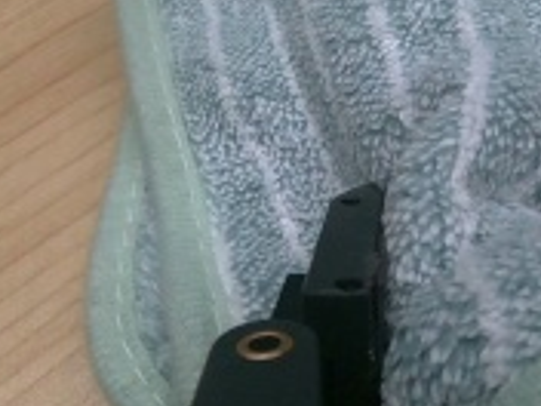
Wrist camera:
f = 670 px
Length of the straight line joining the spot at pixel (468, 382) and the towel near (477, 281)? around 1.2 centimeters
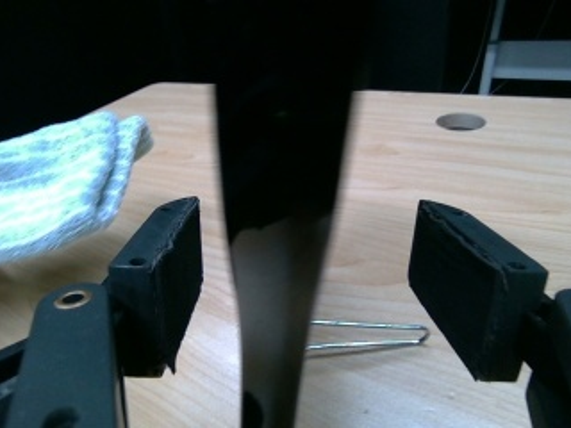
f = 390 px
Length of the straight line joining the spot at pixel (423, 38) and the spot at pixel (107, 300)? around 165.4 centimeters
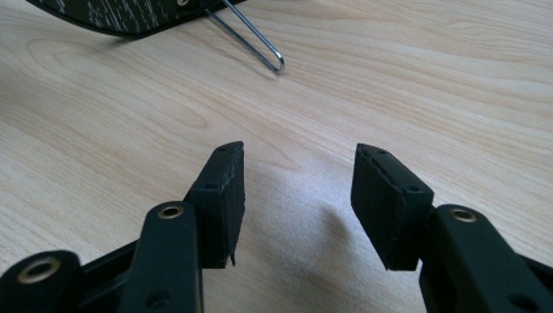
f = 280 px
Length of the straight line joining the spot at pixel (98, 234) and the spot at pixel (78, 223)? around 1.0 centimeters
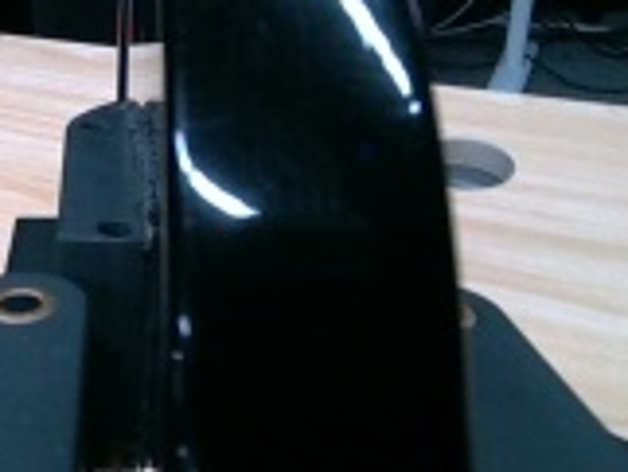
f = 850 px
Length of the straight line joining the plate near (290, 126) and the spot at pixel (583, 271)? around 36.2 centimeters
